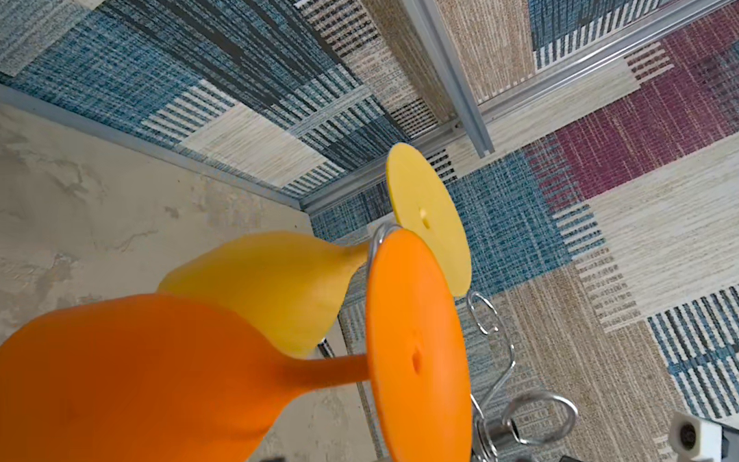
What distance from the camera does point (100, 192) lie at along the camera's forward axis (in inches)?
19.73

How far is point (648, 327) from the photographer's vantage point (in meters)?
0.717

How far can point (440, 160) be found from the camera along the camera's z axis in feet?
2.954

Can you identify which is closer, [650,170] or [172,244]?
[172,244]

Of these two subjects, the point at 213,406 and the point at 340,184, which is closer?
the point at 213,406

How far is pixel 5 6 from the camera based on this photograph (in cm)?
40.9

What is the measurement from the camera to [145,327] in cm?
16.9

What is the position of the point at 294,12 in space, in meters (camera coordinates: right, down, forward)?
(-0.084, -0.231, 0.522)

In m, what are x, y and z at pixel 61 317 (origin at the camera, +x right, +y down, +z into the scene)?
(-0.118, 0.031, 0.186)

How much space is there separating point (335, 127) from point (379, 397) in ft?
2.261

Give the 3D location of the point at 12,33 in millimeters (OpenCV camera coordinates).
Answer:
(-322, -168, 434)

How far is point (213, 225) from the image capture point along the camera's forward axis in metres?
0.651

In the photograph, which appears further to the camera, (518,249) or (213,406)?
(518,249)

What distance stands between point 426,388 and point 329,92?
595mm

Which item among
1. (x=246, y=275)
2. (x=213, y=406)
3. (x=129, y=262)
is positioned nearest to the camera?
(x=213, y=406)

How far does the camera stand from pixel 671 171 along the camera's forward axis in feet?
2.400

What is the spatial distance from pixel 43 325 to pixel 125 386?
0.054m

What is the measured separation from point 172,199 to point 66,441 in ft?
1.549

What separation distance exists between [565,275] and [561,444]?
10.19 inches

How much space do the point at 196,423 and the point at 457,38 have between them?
614 mm

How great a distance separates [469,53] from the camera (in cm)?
69.1

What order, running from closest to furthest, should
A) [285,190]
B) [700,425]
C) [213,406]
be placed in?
[213,406] < [700,425] < [285,190]

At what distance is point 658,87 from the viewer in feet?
2.483
